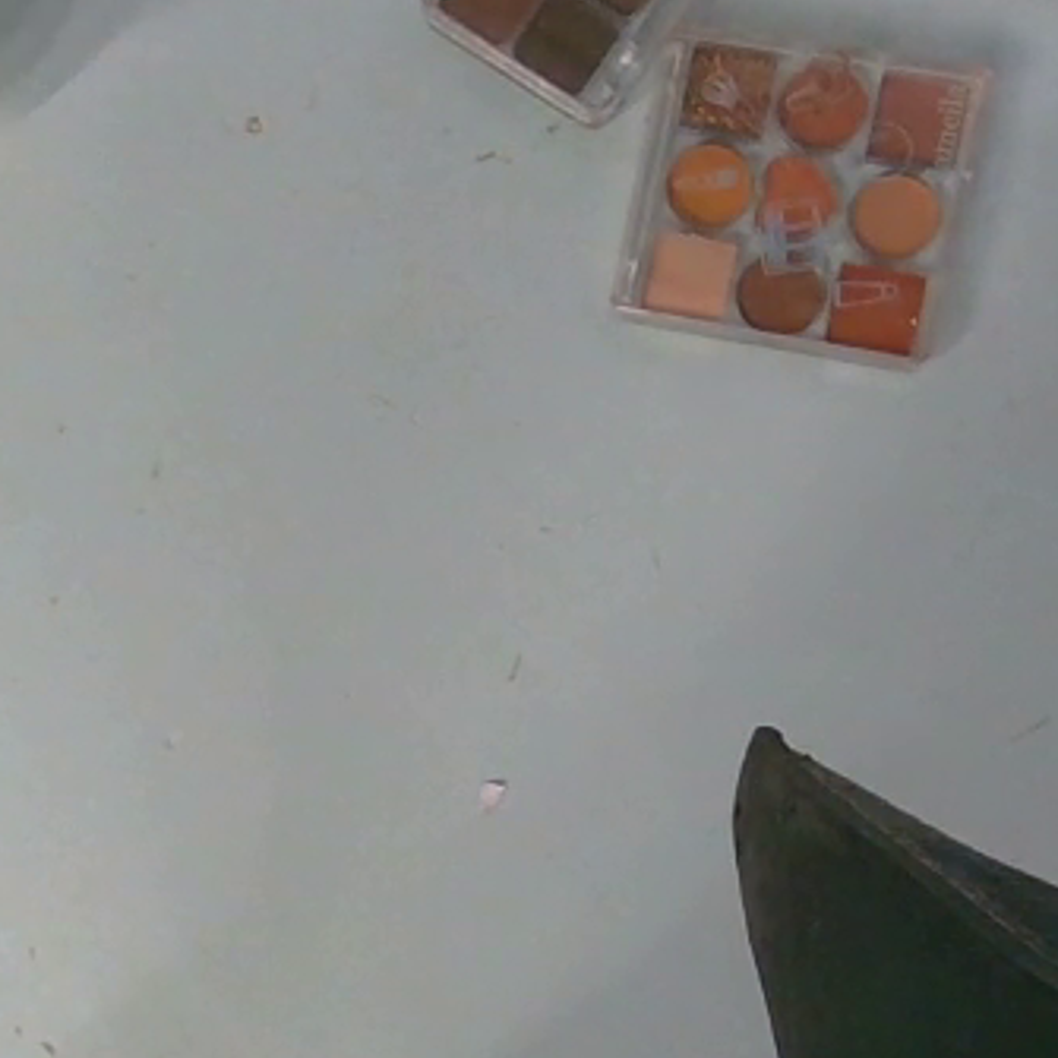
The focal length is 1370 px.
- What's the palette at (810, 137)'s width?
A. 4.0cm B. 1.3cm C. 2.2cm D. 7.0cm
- D.
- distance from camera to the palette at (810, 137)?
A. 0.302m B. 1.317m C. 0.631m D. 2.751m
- A.
